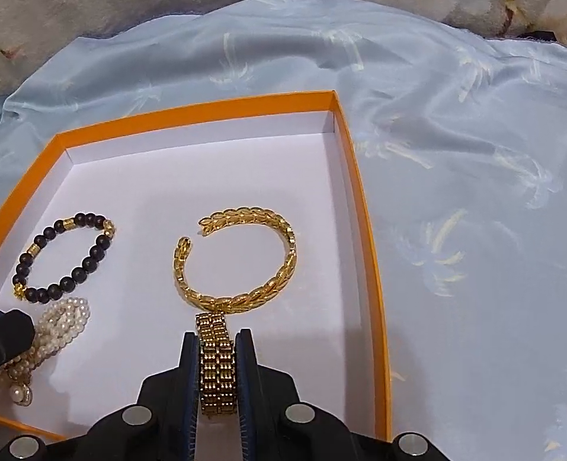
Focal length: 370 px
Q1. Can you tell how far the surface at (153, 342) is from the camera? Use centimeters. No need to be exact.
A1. 14

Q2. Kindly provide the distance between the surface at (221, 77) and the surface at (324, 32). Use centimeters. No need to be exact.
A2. 9

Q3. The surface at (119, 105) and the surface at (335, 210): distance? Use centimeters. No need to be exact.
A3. 22

